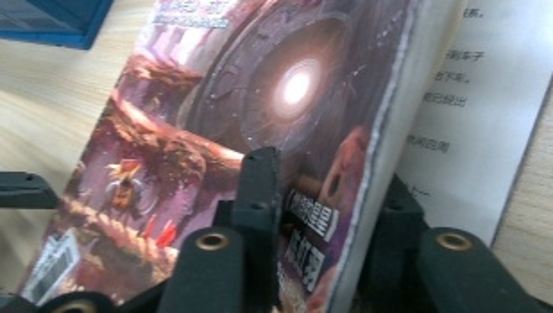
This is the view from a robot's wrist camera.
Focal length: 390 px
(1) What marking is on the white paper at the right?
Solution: printed black Chinese text
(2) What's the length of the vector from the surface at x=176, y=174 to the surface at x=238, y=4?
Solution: My estimate is 7.7cm.
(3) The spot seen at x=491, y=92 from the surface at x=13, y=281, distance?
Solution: It comes to 24.8cm.
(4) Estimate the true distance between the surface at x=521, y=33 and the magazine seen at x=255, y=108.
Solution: I'd say 7.9cm.
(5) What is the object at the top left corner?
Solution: a blue object with straight edges, partly in view
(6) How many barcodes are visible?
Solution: one
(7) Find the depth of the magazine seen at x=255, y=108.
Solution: About 12.7cm.
